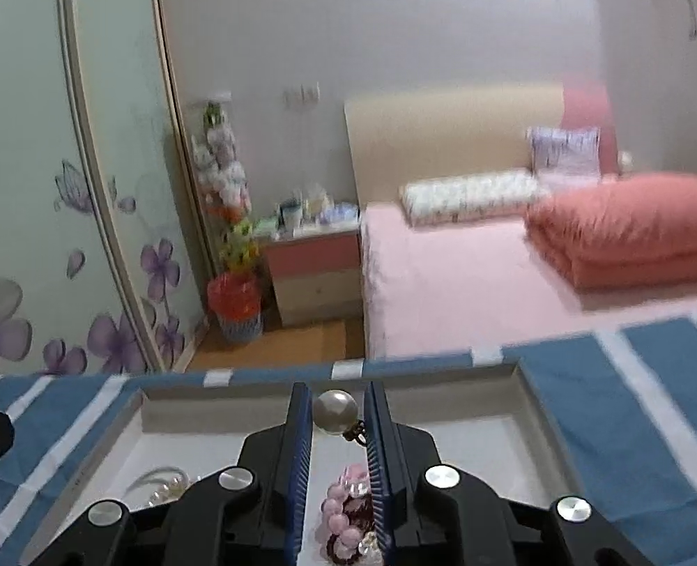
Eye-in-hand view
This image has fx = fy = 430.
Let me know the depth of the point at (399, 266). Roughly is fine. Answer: 145 cm
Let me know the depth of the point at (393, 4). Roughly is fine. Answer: 188 cm
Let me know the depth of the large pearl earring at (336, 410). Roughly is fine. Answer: 12 cm
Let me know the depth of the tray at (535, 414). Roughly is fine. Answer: 27 cm
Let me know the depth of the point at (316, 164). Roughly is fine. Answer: 219 cm
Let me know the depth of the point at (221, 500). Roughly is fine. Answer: 7 cm
